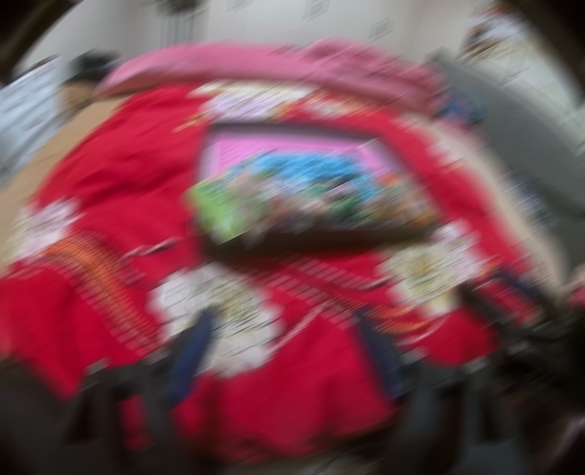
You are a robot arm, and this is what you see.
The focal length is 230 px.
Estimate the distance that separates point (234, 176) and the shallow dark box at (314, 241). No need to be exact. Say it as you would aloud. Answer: four inches
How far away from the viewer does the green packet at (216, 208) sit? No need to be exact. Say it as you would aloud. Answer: seven inches
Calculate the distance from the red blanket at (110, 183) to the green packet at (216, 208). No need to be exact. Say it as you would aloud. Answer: eight inches
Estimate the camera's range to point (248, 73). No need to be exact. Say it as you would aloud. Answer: twenty inches
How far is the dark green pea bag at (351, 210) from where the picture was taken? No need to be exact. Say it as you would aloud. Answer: nine inches
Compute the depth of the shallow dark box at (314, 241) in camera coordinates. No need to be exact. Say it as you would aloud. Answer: eight inches
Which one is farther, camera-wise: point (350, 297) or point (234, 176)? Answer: point (234, 176)
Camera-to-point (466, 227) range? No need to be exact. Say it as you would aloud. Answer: twelve inches
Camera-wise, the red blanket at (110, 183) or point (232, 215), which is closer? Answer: point (232, 215)
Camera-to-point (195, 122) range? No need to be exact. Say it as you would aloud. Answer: thirteen inches
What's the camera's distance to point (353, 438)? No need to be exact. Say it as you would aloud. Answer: five inches
